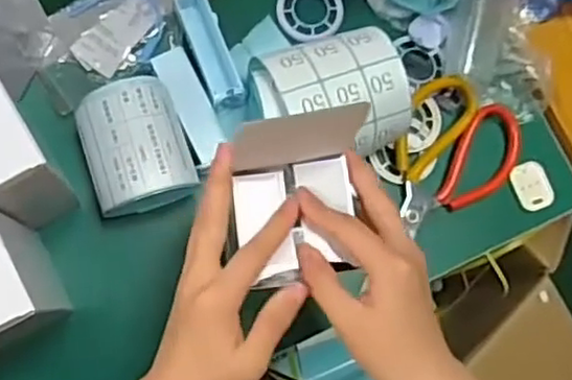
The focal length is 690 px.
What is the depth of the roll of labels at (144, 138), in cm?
54.0
